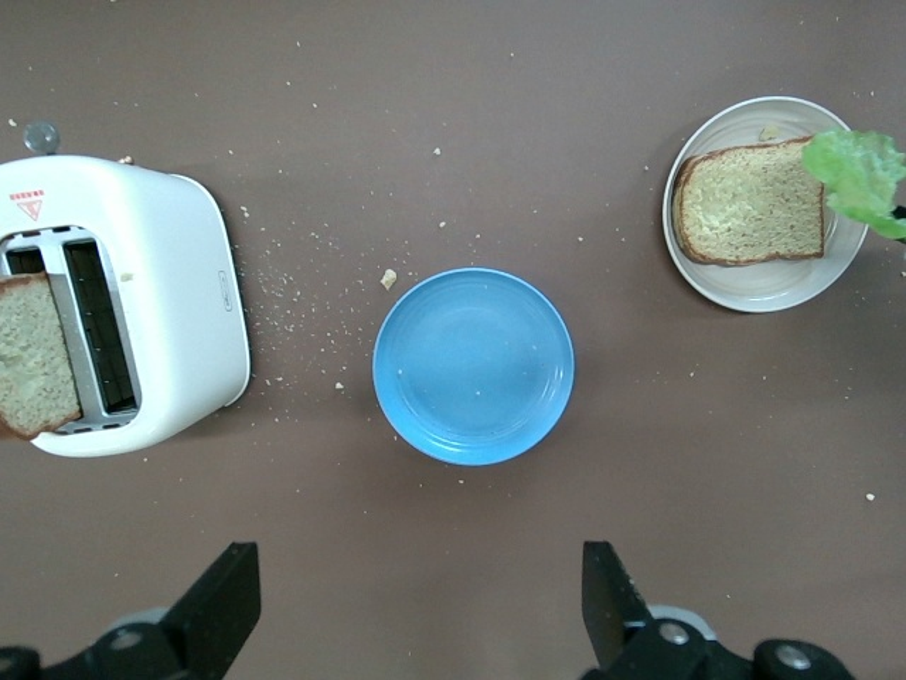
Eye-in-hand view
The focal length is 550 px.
Prompt: To slide the white toaster to the nearest side edge of the photo, which way should it move, right or left?
Response: left

Prompt: In the picture, is moving to the white toaster from the centre a move towards or away from the left edge?
Response: towards

